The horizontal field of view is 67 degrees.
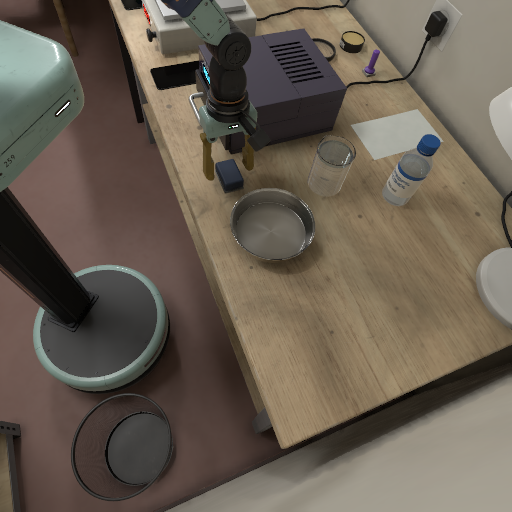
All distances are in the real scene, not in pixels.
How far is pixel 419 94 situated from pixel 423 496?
3.108 feet

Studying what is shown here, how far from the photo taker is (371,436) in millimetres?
689

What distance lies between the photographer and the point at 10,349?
1.387m

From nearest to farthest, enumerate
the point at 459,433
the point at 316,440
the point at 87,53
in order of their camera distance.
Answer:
the point at 459,433, the point at 316,440, the point at 87,53

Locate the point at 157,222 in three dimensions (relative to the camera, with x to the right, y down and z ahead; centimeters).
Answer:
(-43.7, -14.8, 169.5)

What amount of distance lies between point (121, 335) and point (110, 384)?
6.00 inches

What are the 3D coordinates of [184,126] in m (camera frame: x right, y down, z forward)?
(-0.152, -0.275, 0.812)

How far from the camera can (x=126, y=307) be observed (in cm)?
129.3

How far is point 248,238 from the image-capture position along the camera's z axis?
0.682 m

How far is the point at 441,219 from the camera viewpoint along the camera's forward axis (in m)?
0.756

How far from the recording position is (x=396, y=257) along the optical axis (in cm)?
70.5

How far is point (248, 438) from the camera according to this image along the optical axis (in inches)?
51.95

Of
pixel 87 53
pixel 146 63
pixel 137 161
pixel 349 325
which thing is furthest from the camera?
pixel 87 53

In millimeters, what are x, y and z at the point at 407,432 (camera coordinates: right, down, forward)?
(214, 250, 541)

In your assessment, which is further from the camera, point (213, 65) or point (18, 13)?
point (18, 13)

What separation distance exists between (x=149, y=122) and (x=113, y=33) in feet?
3.517

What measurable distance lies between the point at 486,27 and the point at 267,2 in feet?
1.916

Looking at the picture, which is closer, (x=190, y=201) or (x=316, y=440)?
(x=190, y=201)

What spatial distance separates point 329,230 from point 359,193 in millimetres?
115

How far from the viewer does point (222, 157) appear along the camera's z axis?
2.562ft

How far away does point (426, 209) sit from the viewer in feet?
2.509

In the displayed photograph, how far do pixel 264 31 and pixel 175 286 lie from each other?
3.187 ft

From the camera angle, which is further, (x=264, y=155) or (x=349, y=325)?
(x=264, y=155)
